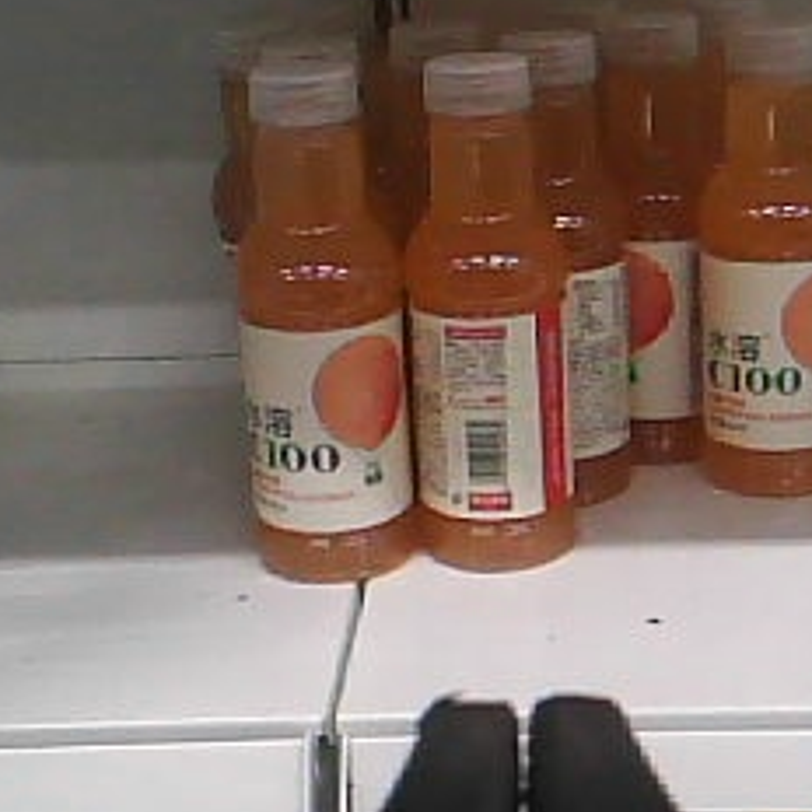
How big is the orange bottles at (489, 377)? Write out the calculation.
Actual span ≈ 19.7 cm
Edges: (474, 53), (499, 567)
Span in the image = √((499 - 474)² + (567 - 53)²) = 515 px
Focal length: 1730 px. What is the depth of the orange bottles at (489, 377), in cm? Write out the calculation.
Depth = focal length · actual span / span in the image = 1730 · 19.7 / 515 = 66.2 cm
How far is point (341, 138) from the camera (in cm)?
63.3
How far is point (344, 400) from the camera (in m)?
0.650
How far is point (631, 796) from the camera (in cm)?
10.0
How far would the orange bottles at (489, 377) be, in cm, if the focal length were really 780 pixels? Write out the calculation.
Depth = focal length · actual span / span in the image = 780 · 19.7 / 515 = 29.8 cm
